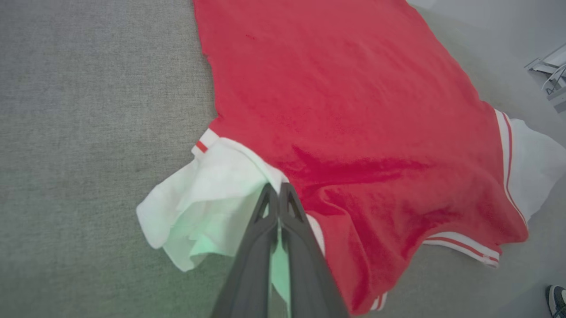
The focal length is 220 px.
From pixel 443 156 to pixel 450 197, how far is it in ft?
0.115

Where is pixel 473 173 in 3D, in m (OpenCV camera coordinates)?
(0.169, 0.019, 0.184)

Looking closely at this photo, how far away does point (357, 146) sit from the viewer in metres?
0.175

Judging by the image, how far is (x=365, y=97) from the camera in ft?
0.644

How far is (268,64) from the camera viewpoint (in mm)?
185

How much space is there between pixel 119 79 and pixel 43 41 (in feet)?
0.216

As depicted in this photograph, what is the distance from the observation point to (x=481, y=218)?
19.1cm

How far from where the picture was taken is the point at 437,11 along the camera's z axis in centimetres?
29.7

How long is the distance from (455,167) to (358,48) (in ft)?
0.468

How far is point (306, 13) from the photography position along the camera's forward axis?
21.9cm

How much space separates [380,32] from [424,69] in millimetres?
62

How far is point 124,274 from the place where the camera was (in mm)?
112

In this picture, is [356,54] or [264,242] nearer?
[264,242]

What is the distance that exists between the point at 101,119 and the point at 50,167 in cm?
3.8

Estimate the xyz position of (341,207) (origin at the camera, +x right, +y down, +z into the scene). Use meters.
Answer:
(0.041, 0.038, 0.147)

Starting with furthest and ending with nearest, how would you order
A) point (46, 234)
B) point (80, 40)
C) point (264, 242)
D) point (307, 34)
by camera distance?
point (307, 34), point (80, 40), point (46, 234), point (264, 242)

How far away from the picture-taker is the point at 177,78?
0.157 meters

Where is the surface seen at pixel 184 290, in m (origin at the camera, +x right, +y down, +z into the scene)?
(-0.054, 0.078, 0.118)

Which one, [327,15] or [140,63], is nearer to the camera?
[140,63]

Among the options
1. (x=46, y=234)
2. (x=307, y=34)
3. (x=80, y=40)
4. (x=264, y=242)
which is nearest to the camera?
(x=264, y=242)

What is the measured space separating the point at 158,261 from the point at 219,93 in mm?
115

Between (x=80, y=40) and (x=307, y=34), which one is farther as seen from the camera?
(x=307, y=34)

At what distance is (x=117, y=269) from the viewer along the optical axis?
11.2cm
